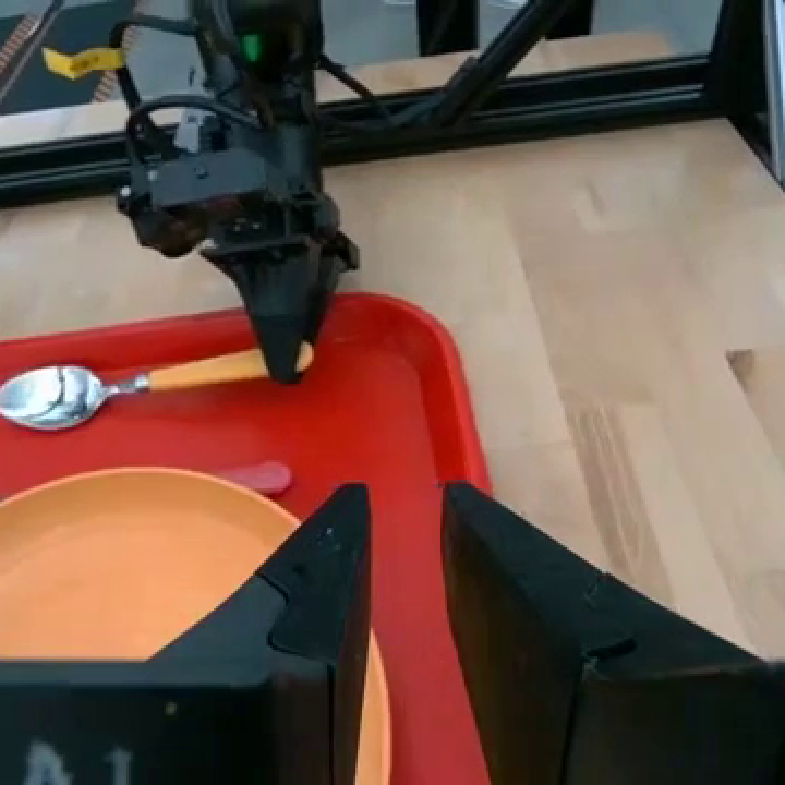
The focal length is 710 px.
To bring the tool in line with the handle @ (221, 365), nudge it left.
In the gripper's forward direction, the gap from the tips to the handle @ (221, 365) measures 30.2 centimetres.
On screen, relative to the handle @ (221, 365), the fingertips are lower.
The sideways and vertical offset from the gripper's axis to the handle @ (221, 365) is 8.2 centimetres left and 6.8 centimetres down.
